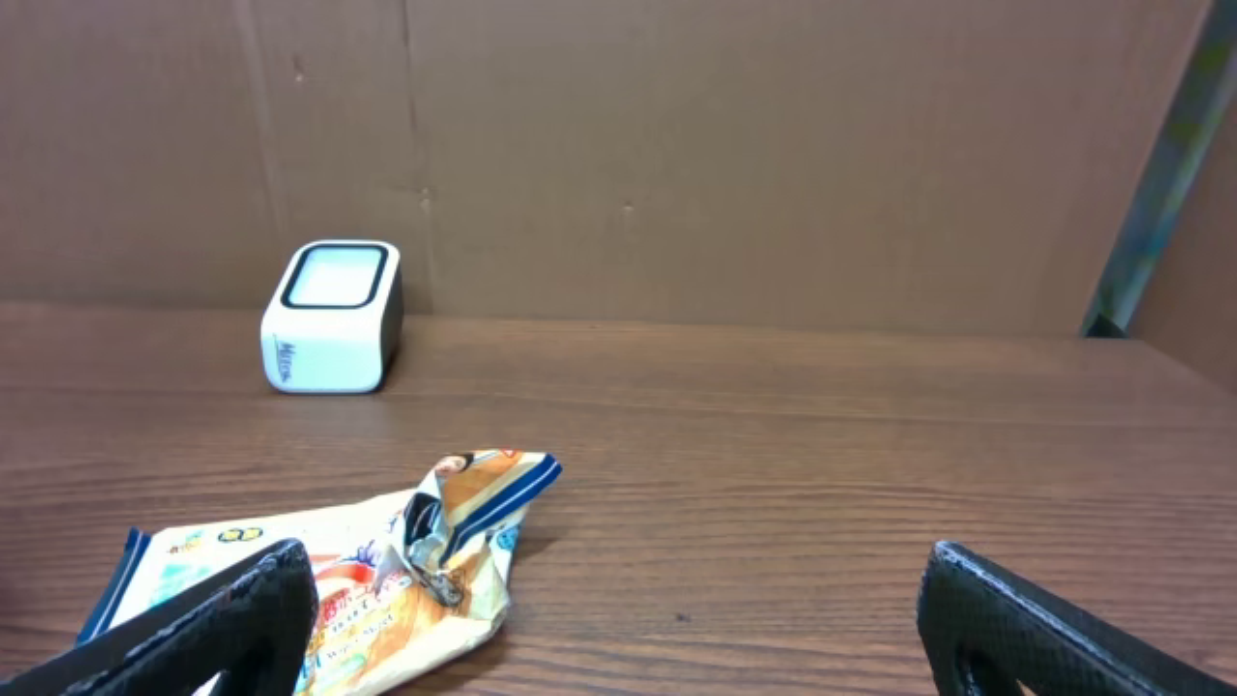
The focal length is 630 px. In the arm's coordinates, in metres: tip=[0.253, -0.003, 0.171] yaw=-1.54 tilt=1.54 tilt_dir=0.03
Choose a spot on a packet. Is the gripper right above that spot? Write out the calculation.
Packet: at (410, 550)
Spot straight below the gripper: below the image
Offset right in the image ~ -0.086 m
Offset up in the image ~ 0.136 m
Image right, in the arm's axes = (cos(yaw), sin(yaw)) = (cos(-1.54), sin(-1.54)) = (0.031, -1.000)
Image up, in the arm's axes = (-sin(yaw), cos(yaw)) = (1.000, 0.031)
Move = offset right * image right + offset up * image up = -0.086 * (0.031, -1.000) + 0.136 * (1.000, 0.031) = (0.133, 0.090) m
New position = tip + move = (0.253, -0.003) + (0.133, 0.090) = (0.386, 0.087) m
Distance to move = sqrt(0.133**2 + 0.090**2) = 0.161 m
Lined up (within 0.02 m)? 0.161 >= 0.02, so no
